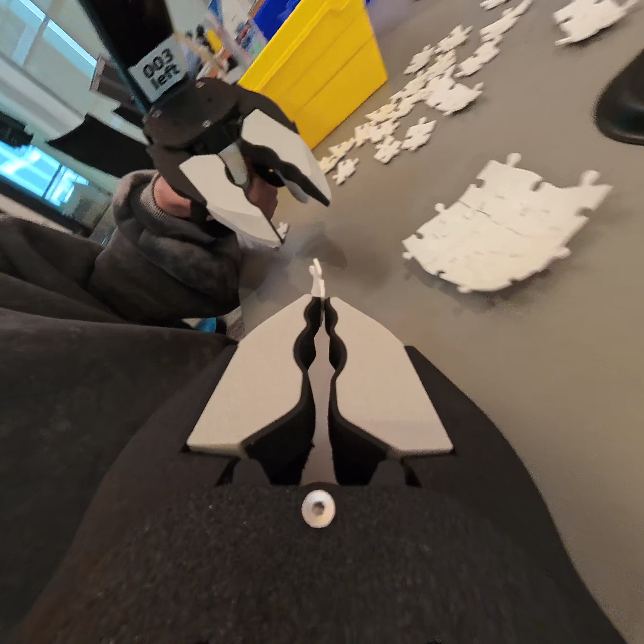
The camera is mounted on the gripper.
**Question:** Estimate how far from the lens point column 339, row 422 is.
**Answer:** 6.9 centimetres

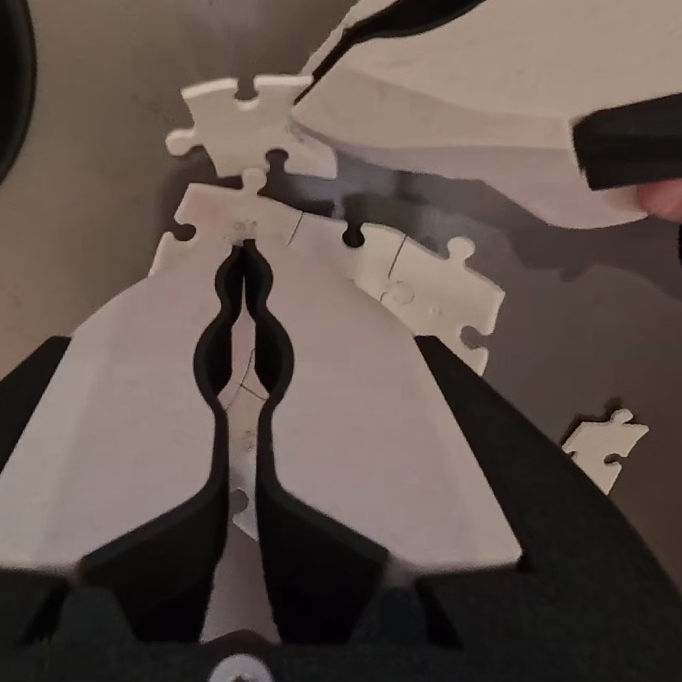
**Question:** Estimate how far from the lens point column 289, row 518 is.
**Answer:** 7.1 centimetres

